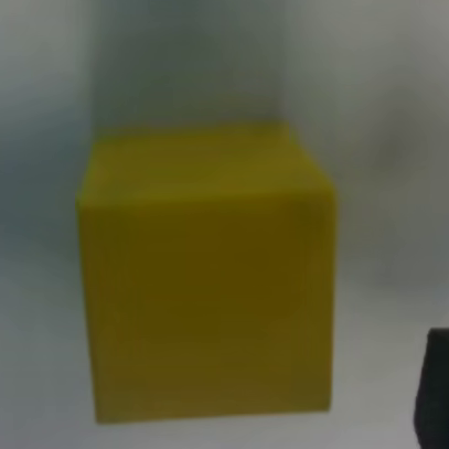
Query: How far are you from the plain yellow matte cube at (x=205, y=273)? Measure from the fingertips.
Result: About 2.4 centimeters.
